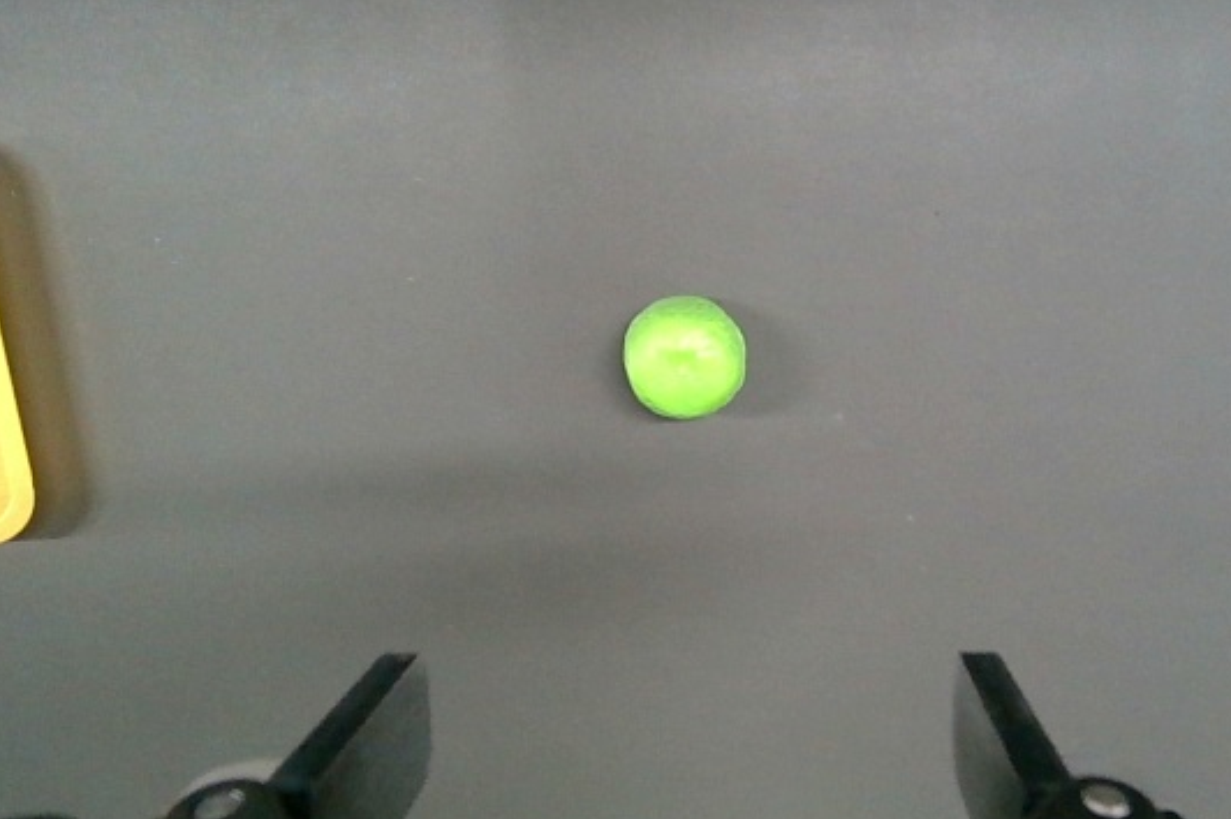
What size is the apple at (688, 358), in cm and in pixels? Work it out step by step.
Physical size: about 7.3 cm
Edges: (623, 358), (746, 358)
Size in pixels = 746 - 623 = 123 px
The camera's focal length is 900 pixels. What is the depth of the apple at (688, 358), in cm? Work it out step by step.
Distance from the camera = focal length * physical size / size in pixels = 900 * 7.3 / 123 = 53.4 cm
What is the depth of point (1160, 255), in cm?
58.0
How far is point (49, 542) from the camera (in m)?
0.613
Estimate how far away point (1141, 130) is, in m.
0.566
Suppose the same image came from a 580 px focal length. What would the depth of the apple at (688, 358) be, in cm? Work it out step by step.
Distance from the camera = focal length * physical size / size in pixels = 580 * 7.3 / 123 = 34.4 cm
